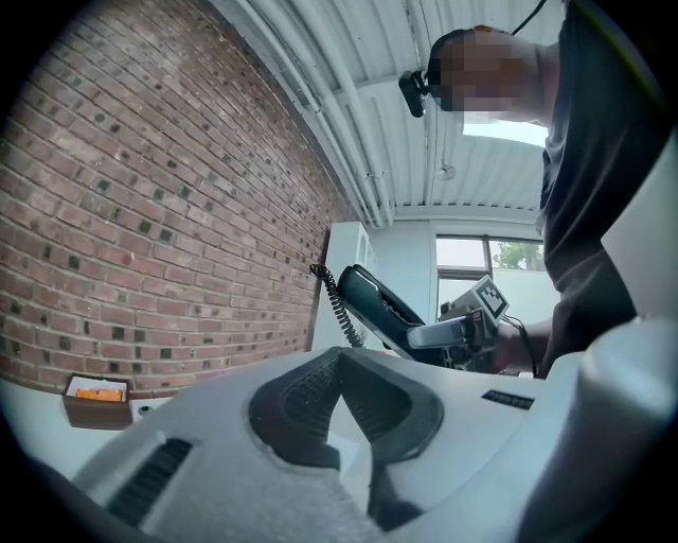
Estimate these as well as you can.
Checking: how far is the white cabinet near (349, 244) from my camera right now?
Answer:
50.9 in
